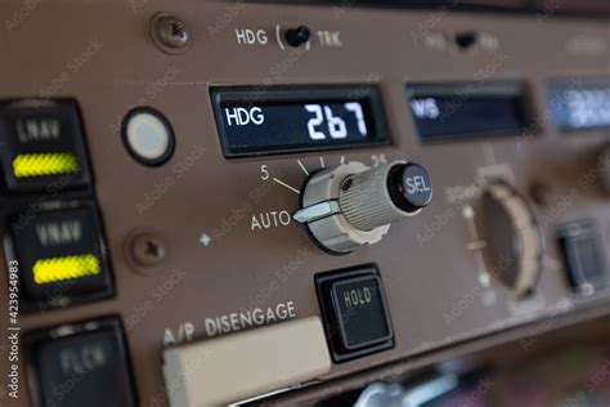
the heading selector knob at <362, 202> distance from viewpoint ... 28.2 cm
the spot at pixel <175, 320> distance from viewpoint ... 27.2 cm
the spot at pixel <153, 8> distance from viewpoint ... 28.7 cm
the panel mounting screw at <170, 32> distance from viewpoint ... 28.6 cm
